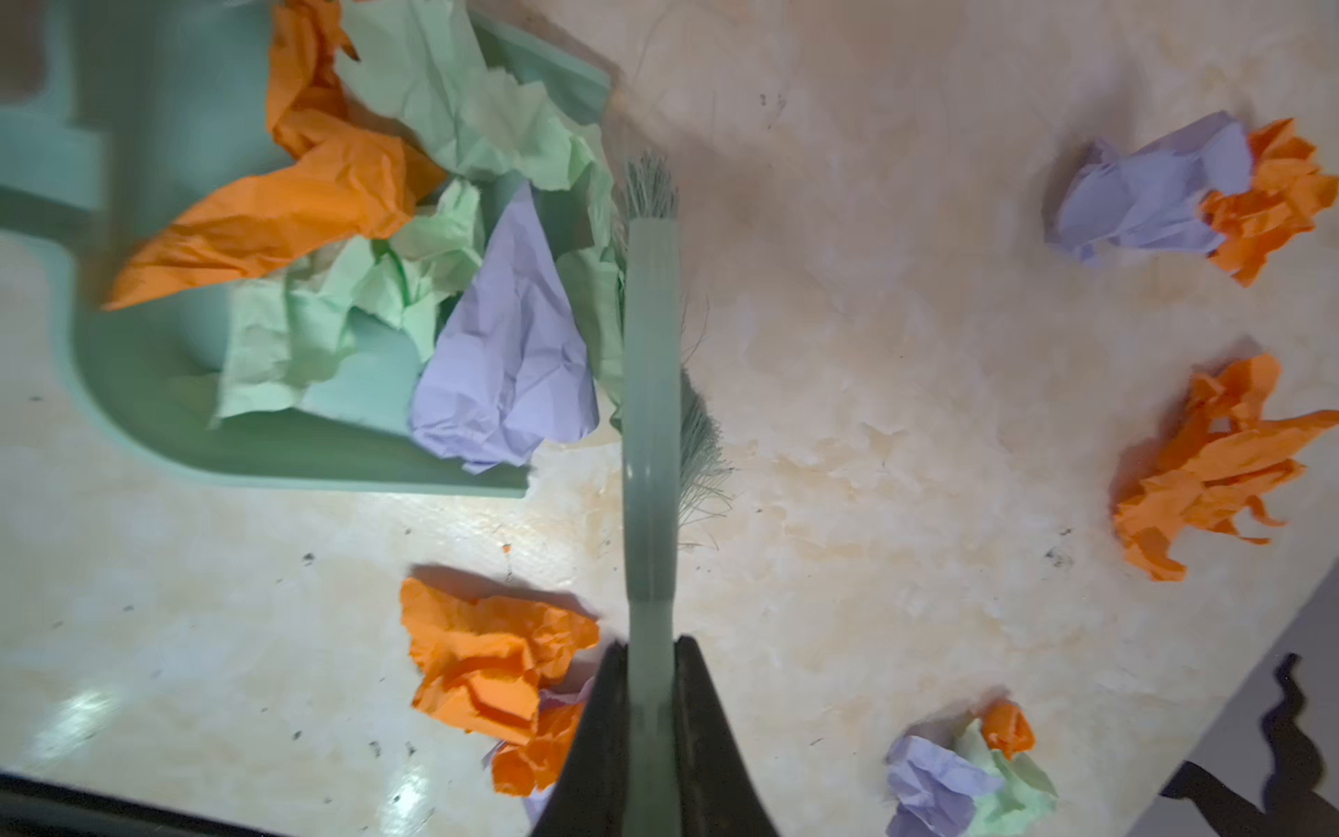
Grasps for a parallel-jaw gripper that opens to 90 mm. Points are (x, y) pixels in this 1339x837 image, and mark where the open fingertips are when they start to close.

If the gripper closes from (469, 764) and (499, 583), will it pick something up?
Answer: Yes

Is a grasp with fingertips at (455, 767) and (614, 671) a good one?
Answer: Yes

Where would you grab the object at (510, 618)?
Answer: [[382, 647], [582, 697]]

